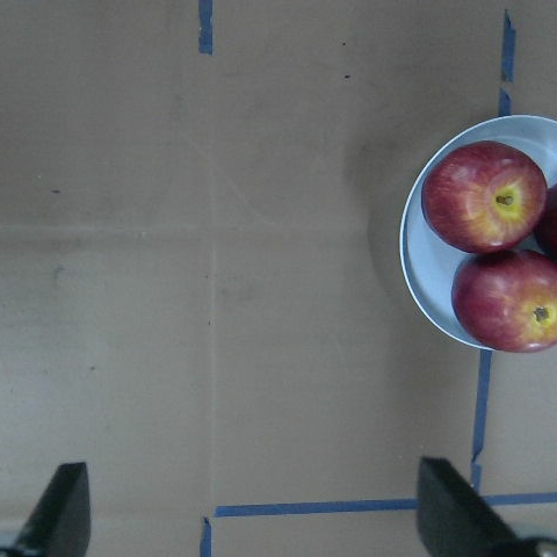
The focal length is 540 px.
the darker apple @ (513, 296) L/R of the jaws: right
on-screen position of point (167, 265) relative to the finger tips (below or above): above
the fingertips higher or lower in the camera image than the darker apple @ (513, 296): lower
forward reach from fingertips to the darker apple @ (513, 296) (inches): 8.8
